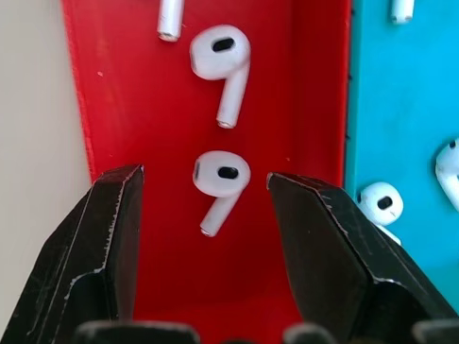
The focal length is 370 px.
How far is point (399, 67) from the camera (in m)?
0.126
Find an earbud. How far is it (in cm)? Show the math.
Pixel: (219, 50)
Edges: (198, 76), (247, 76)
Size in pixels = 247 − 198 = 49 px
Actual size ≈ 1.5 cm
Distance from the camera = focal length × actual size ÷ size in pixels = 370 × 1.5 ÷ 49 = 11.3 cm
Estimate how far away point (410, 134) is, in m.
0.134
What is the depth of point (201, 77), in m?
0.114
